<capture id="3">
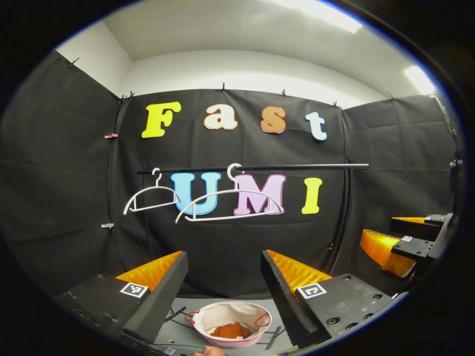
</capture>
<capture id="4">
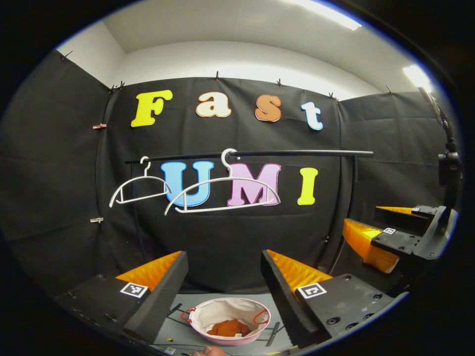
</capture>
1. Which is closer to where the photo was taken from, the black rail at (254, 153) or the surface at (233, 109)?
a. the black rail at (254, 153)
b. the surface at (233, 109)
a.
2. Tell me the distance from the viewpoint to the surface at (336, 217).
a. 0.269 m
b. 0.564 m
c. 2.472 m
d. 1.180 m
d.
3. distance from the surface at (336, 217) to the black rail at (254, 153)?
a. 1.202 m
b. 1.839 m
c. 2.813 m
a.
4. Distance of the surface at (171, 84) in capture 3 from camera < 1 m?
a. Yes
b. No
b.
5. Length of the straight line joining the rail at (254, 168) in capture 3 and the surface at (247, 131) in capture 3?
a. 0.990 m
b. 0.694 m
b.
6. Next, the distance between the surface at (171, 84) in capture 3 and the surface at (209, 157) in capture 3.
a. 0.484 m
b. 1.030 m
b.
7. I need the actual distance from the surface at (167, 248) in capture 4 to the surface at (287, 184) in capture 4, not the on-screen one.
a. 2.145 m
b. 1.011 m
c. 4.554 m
b.
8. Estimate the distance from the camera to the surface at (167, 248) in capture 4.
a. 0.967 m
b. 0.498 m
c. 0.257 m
a.
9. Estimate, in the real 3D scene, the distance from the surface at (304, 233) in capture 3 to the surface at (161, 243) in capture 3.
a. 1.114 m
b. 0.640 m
a.
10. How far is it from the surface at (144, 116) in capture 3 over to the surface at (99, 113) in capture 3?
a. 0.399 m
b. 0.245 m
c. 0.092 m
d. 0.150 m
a.
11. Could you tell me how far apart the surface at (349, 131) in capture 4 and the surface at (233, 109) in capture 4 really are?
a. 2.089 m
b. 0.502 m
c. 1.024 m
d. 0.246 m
c.
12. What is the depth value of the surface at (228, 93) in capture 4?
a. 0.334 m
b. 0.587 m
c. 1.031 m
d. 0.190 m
c.
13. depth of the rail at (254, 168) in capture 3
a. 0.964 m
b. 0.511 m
b.
